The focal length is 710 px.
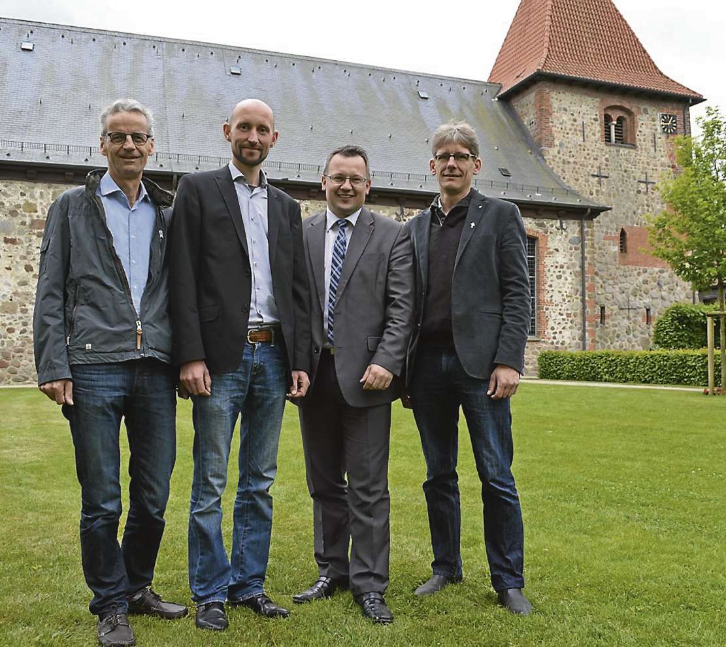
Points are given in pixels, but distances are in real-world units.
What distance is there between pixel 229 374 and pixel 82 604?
127 cm

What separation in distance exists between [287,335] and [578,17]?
78.8 ft

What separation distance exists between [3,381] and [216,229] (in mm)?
14701

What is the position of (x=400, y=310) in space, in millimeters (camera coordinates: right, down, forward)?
(179, -64, 3396)

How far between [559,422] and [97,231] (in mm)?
7616

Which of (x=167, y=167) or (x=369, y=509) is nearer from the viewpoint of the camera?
(x=369, y=509)

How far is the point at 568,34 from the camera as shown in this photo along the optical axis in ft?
75.1

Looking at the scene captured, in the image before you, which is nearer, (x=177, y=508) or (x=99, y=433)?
(x=99, y=433)

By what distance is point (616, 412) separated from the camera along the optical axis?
33.8ft

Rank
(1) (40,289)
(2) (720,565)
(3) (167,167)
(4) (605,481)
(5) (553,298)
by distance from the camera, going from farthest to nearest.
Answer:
(5) (553,298) > (3) (167,167) > (4) (605,481) > (2) (720,565) > (1) (40,289)

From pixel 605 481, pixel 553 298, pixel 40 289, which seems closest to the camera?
pixel 40 289

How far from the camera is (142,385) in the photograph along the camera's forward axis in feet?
9.71

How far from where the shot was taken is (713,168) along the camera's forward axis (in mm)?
18297

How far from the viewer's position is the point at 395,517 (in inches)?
188

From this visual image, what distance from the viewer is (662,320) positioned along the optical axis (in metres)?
20.9

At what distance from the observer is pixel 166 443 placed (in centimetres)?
306

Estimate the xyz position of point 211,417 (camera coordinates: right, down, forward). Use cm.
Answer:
(-66, 41, 307)

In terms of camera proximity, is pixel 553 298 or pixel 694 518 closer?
pixel 694 518

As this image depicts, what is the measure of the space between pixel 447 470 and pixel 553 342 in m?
17.5

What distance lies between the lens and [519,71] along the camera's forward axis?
2278cm

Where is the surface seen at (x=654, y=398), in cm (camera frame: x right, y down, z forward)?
(493, 128, 1197)

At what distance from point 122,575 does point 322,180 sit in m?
2.08

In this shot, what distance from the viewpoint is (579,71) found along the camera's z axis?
2181cm
